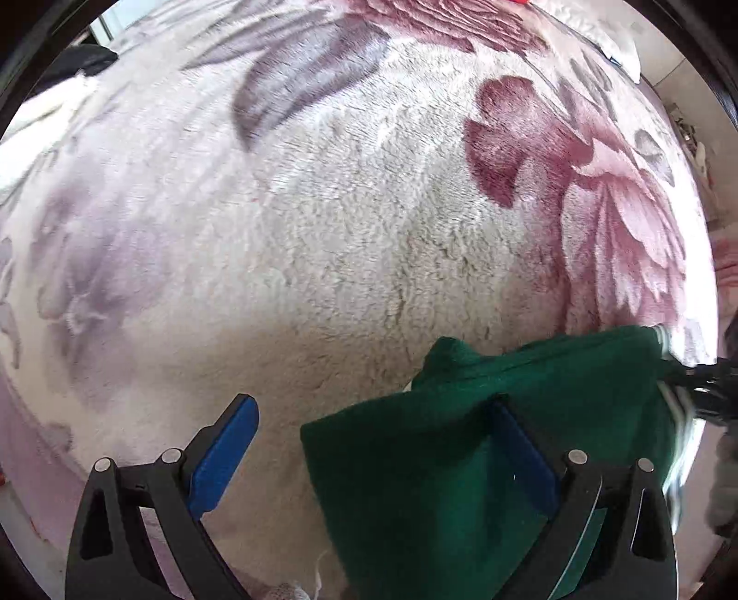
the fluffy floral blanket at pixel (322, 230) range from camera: 15.4 centimetres.
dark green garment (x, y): (461, 443)
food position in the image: Not visible.
